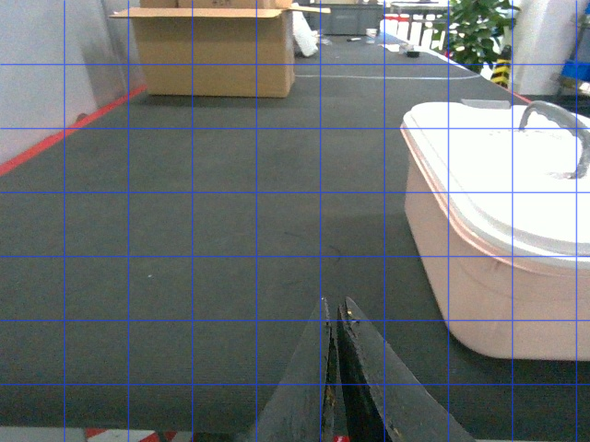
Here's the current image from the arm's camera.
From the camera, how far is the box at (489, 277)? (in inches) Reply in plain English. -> The estimated depth of the box at (489, 277) from the camera is 11.3 inches.
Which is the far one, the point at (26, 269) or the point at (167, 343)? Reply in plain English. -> As for the point at (26, 269) and the point at (167, 343), the farther away is the point at (26, 269).
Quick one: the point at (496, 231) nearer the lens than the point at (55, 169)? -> yes
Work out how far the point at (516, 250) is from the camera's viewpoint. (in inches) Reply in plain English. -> The depth of the point at (516, 250) is 9.9 inches.
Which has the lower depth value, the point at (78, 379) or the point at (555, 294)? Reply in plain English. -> In the comparison between the point at (78, 379) and the point at (555, 294), the closer to the camera is the point at (555, 294).
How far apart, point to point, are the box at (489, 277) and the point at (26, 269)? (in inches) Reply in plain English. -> Measured point to point, the box at (489, 277) and the point at (26, 269) are 20.7 inches apart.
